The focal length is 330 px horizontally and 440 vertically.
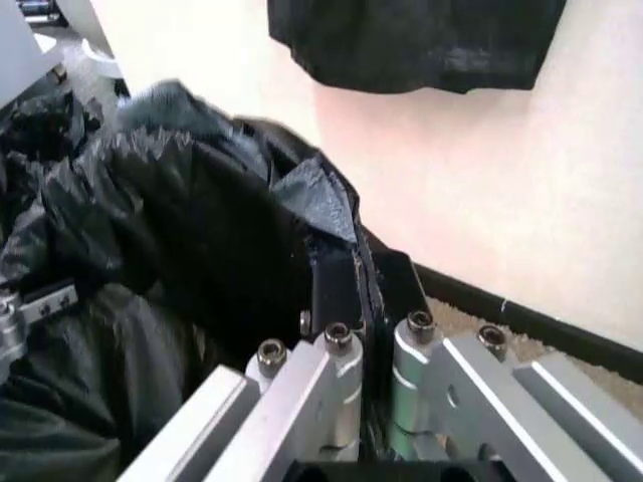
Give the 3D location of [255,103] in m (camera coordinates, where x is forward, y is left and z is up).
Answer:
(0.546, 0.103, 0.174)

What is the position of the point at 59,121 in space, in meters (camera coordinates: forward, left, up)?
(0.796, 0.636, 0.224)

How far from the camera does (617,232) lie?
389 millimetres

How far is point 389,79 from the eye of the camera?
0.322 m

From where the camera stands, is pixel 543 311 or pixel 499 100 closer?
pixel 499 100

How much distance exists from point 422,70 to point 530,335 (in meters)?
0.432

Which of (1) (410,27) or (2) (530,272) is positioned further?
(2) (530,272)

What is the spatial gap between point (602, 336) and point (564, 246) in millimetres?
158

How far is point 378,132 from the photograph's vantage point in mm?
477

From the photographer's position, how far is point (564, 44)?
1.024 feet

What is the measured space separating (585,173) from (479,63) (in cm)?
17.3

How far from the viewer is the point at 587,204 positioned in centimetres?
38.7

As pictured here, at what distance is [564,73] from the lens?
32.6 cm

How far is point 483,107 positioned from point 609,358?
389 millimetres

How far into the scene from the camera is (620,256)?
40.5 centimetres

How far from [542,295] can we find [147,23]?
2.383 ft

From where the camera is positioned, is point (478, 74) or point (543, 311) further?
point (543, 311)

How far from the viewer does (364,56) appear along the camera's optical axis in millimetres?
313

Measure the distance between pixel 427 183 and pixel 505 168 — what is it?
0.106 meters

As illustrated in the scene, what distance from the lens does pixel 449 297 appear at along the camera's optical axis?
1.951 feet

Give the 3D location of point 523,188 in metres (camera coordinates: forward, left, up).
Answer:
(0.415, -0.268, 0.052)
